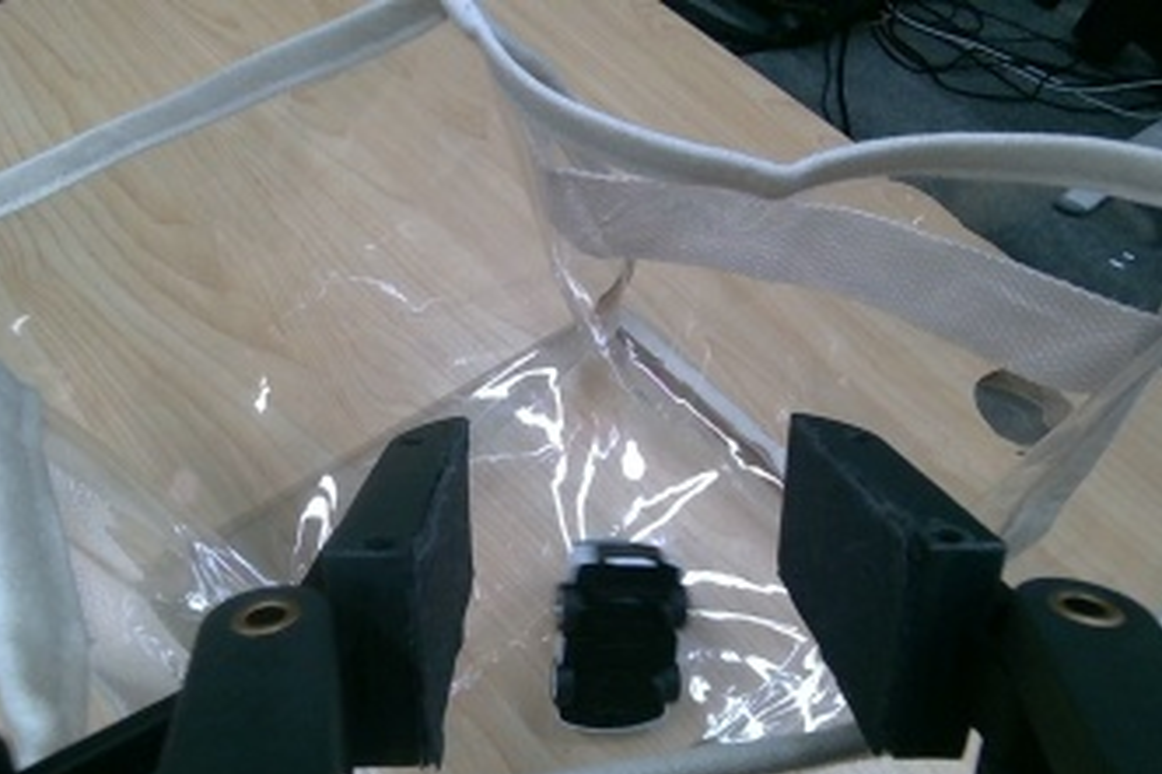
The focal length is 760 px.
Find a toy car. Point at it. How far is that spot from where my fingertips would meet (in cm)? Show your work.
Where the fingertips would meet: at (626, 464), depth ~ 11.2 cm
Toy car: at (621, 649), depth ~ 24.1 cm
Ahead = object depth - fingertip depth = 24.1 - 11.2 = 12.9 cm
Right of the fingertips ~ 0.9 cm
Down from the fingertips ~ 6.6 cm
Straight-line distance = sqrt(ahead**2 + right**2 + down**2) = sqrt(12.9**2 + 0.9**2 + 6.6**2) = 14.5 cm
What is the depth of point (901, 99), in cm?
147.5
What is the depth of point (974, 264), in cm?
18.8
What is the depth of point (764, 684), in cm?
28.2
